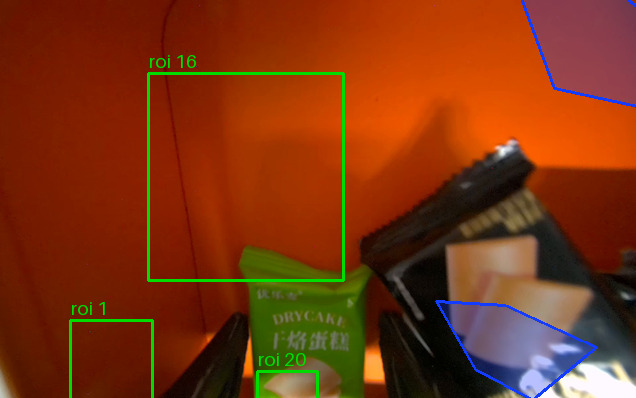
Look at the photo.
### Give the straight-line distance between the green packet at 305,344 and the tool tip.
0.011 m

